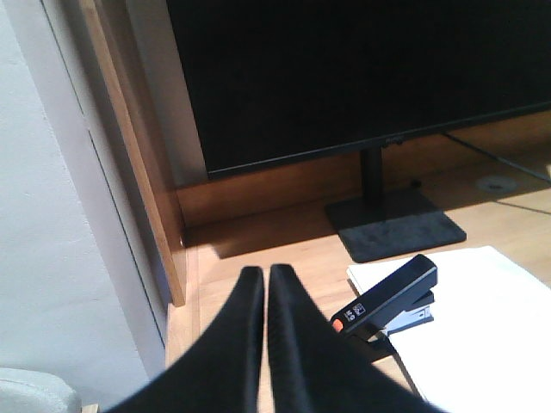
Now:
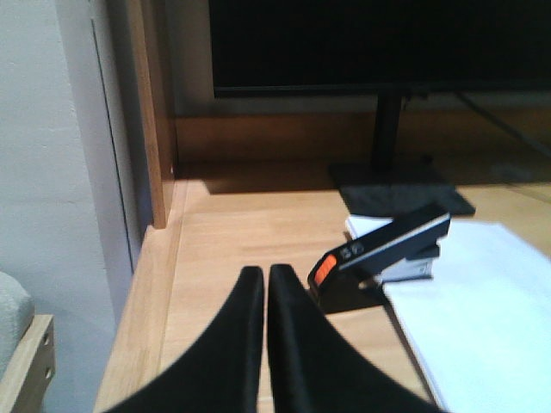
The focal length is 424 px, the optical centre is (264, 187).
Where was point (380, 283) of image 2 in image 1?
[386, 335]
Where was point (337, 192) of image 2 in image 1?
[336, 235]
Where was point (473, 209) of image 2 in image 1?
[464, 233]
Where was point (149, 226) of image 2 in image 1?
[170, 305]
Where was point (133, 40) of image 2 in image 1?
[128, 152]
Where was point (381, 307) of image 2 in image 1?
[391, 357]
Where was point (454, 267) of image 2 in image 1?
[451, 303]
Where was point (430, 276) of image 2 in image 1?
[431, 318]
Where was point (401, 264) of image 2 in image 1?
[402, 315]
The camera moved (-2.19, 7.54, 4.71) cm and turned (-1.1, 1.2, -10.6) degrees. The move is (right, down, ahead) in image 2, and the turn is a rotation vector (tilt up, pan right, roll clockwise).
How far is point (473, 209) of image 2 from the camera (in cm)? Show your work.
In image 1: (464, 233)
Lens distortion: small
Corrected for the turn = (464, 233) rotated by (1.1, -1.2, 10.6) degrees = (442, 259)
Disparity in y = 259 − 209 = 50 px
Pixels from centre = 259 − 187 = 72 px
Depth = (focal length × move down − pixels from centre × move ahead) / disparity = (424 × 7.54 − 72 × 4.71) / 50 = (3196.96 − 339.12) / 50 = 2857.84 / 50 = 57.2 cm
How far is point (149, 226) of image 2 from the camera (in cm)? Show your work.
In image 1: (170, 305)
Lens distortion: small
Corrected for the turn = (170, 305) rotated by (1.1, -1.2, 10.6) degrees = (142, 277)
Disparity in y = 277 − 226 = 51 px
Pixels from centre = 277 − 187 = 90 px
Depth = (focal length × move down − pixels from centre × move ahead) / disparity = (424 × 7.54 − 90 × 4.71) / 51 = (3196.96 − 423.9) / 51 = 2773.06 / 51 = 54.4 cm
